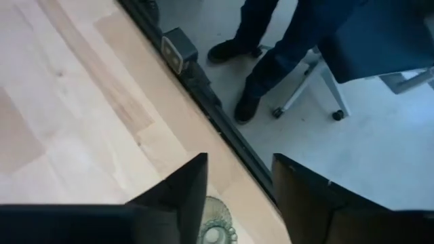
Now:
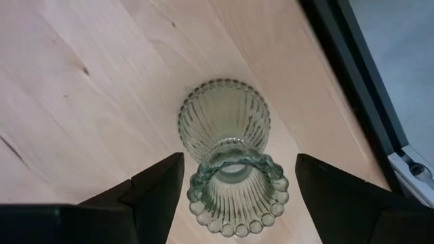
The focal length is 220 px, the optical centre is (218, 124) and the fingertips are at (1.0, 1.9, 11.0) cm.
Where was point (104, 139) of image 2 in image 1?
out of view
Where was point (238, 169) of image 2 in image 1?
[216, 240]
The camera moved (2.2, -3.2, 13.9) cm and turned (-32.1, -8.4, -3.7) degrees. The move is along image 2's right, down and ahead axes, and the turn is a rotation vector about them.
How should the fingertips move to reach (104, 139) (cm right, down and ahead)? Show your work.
Same point in image 1: out of view, so can't triangulate
Depth by eye ≈ 17.2 cm
Right of the camera = (x − centre x) × depth / focal length = (104 − 218) × 17.2 / 220 = -8.9 cm
Down from the camera = (y − centre y) × depth / focal length = (139 − 124) × 17.2 / 220 = 1.2 cm
Offset = (right, down, depth) − fingertips = (-8.9, 1.2, 17.2) − (1.0, 1.9, 11.0) = (-9.9, -0.7, 6.2) cm
Between the fingers? no
